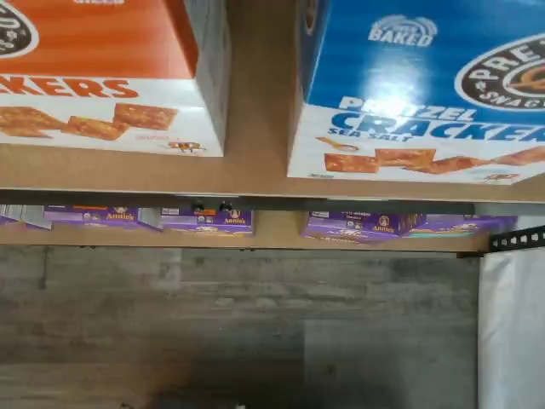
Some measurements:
I need the depth offset of the surface at (232, 314) relative to the surface at (451, 36), please. Report lengths in cm. Return JSON.
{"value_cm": 88.7}
Distance from camera: which is greater, the surface at (157, 43) or the surface at (121, 288)? Return JSON.
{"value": "surface at (121, 288)"}
Where along the depth axis is the surface at (242, 325), counting from the camera, in cm? Return JSON.
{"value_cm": 101.7}
How much distance lies between the surface at (242, 325) and the surface at (226, 388), point to point, in cm? Return JSON.
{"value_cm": 12.2}
